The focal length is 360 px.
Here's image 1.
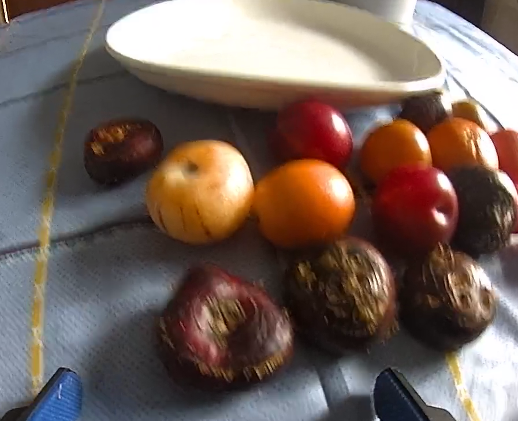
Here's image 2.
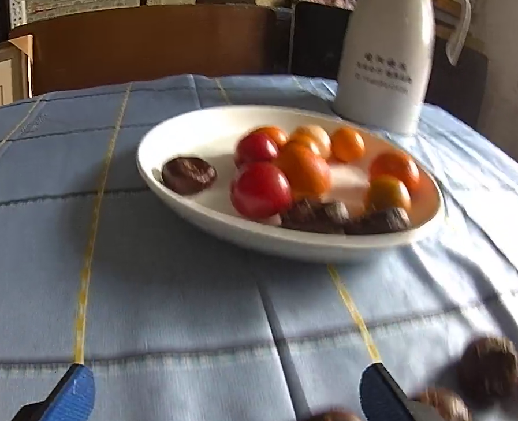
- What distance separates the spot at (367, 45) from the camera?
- 46.1 cm
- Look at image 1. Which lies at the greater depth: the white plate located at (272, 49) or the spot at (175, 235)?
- the white plate located at (272, 49)
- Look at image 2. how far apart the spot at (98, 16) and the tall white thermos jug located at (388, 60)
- 95.8 cm
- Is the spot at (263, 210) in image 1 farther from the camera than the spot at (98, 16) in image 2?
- no
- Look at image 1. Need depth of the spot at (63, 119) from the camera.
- 21.3 cm
